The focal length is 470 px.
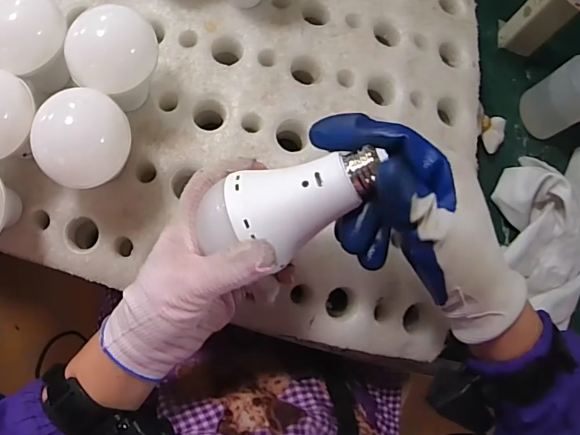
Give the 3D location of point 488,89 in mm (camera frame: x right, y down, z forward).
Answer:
(243, -138, 509)

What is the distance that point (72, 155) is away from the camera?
0.869 ft

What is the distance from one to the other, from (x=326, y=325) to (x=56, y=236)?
22.1 centimetres

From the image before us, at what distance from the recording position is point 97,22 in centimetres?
27.1

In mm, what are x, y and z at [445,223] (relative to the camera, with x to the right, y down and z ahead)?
(84, 5, 241)

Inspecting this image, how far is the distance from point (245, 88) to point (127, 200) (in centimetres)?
13.1

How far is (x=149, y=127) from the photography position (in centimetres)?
35.4

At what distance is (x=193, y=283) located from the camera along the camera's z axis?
0.255 metres

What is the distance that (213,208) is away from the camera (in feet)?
0.894

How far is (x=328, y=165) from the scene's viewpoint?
0.262 m

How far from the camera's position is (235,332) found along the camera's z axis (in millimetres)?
473

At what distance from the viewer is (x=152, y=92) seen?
0.358 metres

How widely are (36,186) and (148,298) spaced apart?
0.496 feet

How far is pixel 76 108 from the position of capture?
266 mm

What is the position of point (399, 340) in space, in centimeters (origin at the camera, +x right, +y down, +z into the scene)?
(9.2, 10.1, 37.1)
